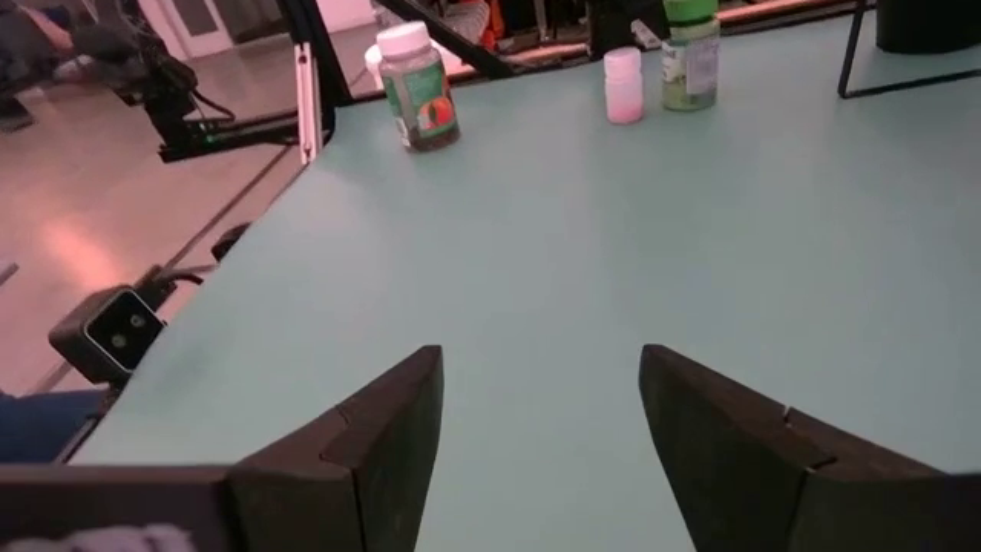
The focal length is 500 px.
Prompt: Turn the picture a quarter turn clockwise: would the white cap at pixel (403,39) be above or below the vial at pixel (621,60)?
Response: Above.

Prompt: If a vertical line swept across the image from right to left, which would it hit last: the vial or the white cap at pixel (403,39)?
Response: The white cap.

